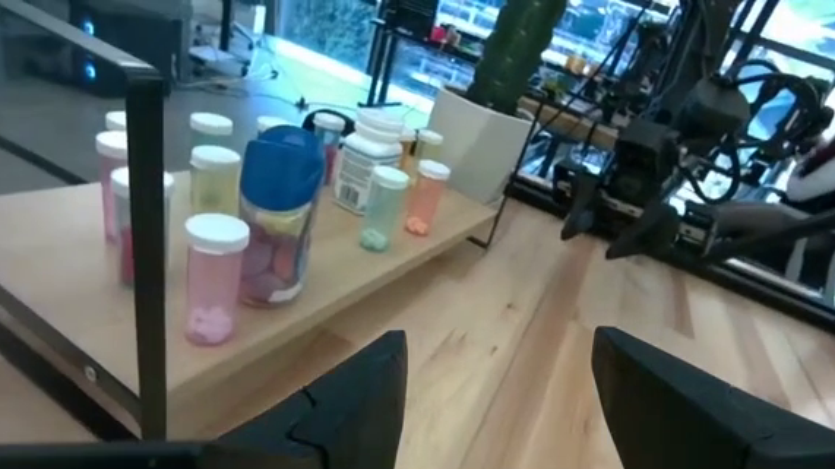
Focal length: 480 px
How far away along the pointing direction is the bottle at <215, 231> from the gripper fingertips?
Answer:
0.105m along the approach axis.
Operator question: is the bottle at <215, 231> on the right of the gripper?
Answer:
Nope.
